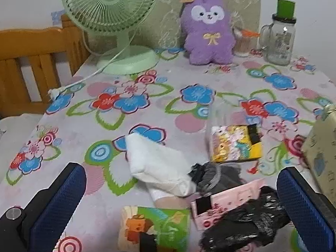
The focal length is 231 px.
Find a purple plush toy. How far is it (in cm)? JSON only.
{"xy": [208, 29], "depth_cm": 58.8}
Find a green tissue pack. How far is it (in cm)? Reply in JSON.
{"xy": [155, 230], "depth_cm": 20.3}
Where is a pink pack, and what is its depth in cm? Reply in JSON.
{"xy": [228, 203], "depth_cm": 23.2}
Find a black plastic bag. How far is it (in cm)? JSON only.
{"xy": [247, 227], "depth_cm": 19.9}
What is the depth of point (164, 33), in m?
0.711
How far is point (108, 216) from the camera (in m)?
0.244
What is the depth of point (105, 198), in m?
0.265
